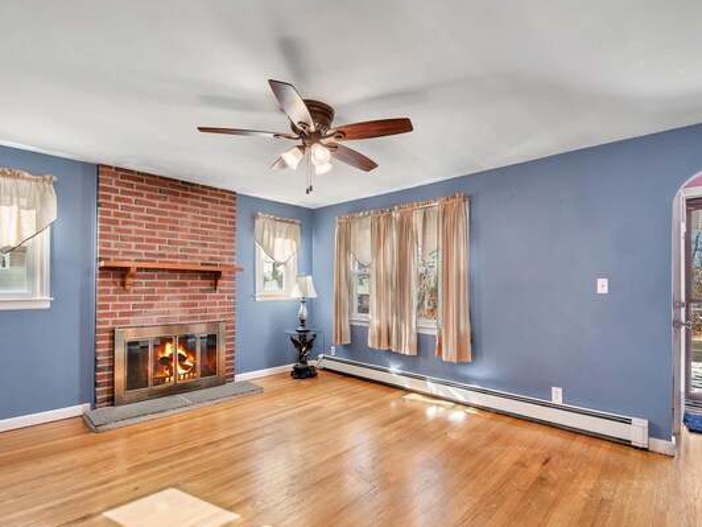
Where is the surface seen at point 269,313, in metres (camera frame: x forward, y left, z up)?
(5.11, 1.11, -0.70)

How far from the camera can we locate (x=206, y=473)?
8.18ft

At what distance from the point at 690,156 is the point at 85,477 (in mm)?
4843

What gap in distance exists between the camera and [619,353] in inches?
113

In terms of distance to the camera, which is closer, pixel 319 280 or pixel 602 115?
pixel 602 115

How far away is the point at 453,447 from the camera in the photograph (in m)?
2.81

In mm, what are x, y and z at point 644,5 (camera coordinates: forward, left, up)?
(1514, -1271, 1109)

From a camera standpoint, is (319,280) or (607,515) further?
(319,280)

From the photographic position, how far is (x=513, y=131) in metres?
2.82

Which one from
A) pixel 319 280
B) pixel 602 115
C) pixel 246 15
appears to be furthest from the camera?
pixel 319 280

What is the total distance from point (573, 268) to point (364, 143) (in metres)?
2.15

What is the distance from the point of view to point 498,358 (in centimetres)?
358

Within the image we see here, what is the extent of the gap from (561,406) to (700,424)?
128 centimetres

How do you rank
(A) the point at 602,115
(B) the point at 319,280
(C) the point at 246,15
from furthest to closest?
(B) the point at 319,280
(A) the point at 602,115
(C) the point at 246,15

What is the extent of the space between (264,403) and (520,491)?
2610mm

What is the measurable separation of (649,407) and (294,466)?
274cm

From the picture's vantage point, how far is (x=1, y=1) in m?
1.63

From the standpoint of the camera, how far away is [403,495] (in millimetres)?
2168

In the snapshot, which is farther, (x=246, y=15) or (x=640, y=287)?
(x=640, y=287)

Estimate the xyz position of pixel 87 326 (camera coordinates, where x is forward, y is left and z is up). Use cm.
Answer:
(371, 257, -63)

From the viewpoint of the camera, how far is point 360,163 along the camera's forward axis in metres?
2.76

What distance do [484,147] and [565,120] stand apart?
0.67 meters

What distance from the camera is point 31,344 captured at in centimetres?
339
